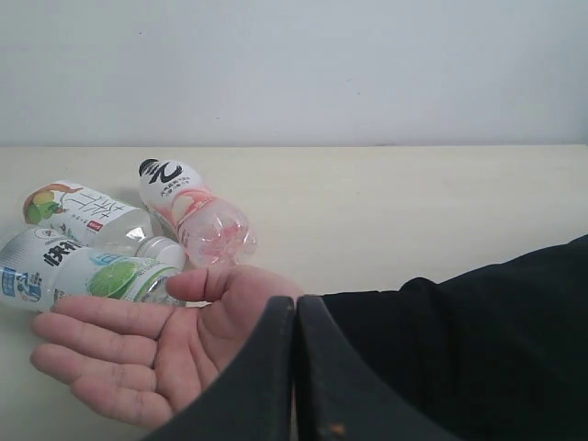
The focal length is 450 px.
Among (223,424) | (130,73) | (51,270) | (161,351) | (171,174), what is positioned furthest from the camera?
(130,73)

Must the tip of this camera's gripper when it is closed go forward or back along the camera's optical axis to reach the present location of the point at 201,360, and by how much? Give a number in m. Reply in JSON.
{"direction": "forward", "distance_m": 0.117}

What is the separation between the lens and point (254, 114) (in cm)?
68.9

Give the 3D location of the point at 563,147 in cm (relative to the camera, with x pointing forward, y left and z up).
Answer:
(70.6, -41.8, 8.6)

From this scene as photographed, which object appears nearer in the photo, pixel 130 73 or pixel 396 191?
pixel 396 191

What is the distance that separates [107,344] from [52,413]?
0.123 metres

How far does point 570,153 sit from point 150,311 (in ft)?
2.198

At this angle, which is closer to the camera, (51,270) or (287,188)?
(51,270)

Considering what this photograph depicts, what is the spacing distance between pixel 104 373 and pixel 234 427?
0.194 m

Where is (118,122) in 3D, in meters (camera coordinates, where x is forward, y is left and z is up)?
(0.700, 0.268, 0.123)

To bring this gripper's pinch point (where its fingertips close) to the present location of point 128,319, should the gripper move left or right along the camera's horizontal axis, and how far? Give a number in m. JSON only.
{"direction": "left", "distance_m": 0.092}

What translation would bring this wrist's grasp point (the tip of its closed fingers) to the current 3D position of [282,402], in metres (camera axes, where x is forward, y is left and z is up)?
(-0.049, 0.003, 0.002)

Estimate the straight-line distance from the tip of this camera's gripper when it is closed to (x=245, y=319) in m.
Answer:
0.119

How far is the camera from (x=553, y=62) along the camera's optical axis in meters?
0.643

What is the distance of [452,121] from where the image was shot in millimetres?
697

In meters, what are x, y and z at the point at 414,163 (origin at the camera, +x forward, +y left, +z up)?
(0.654, -0.176, 0.058)

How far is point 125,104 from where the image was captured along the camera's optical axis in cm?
68.2

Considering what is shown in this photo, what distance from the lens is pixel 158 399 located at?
223 millimetres

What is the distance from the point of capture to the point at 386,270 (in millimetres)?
445

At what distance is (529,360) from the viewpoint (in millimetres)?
208

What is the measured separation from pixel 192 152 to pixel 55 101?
214mm

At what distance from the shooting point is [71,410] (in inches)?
12.46

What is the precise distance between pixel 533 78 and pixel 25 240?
0.664 metres

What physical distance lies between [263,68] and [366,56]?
0.146m

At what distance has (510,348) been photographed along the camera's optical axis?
8.36 inches

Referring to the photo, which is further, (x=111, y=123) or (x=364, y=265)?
(x=111, y=123)

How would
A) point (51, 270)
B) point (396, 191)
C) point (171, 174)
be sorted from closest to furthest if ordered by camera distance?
point (51, 270), point (171, 174), point (396, 191)
